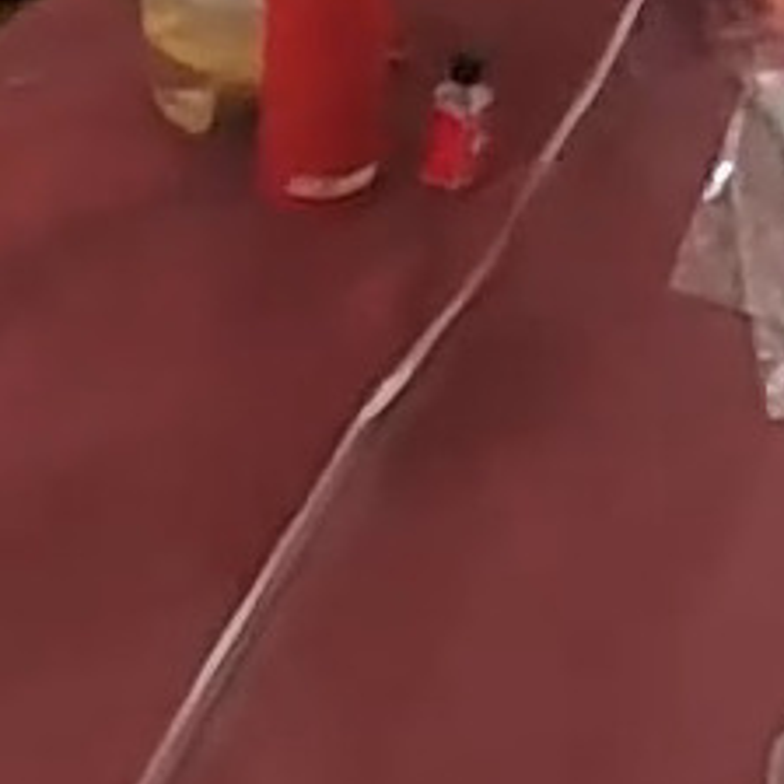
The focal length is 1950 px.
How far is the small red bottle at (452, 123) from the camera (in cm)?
102.4
